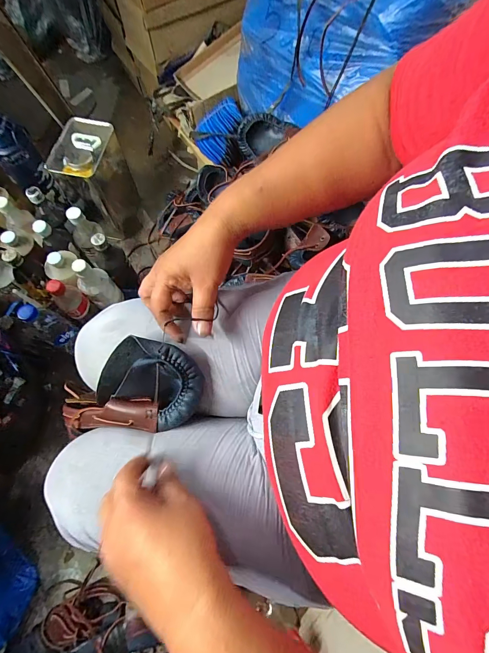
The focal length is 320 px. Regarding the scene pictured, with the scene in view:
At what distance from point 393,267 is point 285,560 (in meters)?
0.28

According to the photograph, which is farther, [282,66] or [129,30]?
[129,30]

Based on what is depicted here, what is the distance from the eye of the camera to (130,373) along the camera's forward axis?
12.71 inches

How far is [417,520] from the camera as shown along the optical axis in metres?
0.13

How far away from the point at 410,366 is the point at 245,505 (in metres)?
0.22

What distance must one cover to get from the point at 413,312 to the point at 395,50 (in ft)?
1.58

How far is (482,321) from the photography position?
13.2cm

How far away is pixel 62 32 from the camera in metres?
1.03

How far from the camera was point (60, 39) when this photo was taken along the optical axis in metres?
1.05

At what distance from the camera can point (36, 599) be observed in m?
0.62

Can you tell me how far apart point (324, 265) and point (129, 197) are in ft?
2.75

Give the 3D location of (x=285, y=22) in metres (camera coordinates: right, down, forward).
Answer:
(0.068, -0.505, 0.528)

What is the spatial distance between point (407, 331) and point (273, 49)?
25.61 inches

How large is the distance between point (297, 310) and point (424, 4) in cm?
45.1

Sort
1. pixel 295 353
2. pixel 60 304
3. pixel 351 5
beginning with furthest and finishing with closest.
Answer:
pixel 60 304
pixel 351 5
pixel 295 353

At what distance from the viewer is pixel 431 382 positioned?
0.448 feet

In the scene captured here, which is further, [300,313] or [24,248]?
[24,248]

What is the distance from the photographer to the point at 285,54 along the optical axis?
54.8 cm

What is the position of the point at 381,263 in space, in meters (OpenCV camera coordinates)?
(0.070, -0.032, 0.164)

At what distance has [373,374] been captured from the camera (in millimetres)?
157

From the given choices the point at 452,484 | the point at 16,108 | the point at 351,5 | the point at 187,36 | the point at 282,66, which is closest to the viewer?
the point at 452,484

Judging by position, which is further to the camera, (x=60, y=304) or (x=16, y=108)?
(x=16, y=108)

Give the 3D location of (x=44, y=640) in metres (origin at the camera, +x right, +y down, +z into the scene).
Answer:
(-0.363, 0.570, 0.576)
